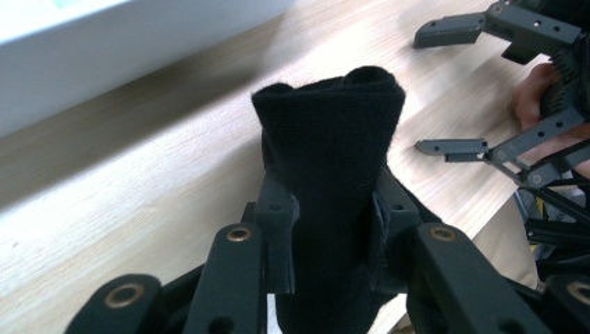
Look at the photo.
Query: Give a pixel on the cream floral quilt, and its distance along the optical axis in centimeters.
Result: I don't see the cream floral quilt anywhere in the frame.
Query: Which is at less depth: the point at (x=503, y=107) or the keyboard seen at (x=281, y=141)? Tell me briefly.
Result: I can't find the keyboard in this picture.
Query: How far away from the viewer does the point at (x=423, y=45) sit? Tell me briefly.
Result: About 21.7 cm from the camera.
Query: The folded black cloth seen at (x=330, y=146) is how far from the camera? Tell me briefly.
Result: The depth is 7.4 cm.
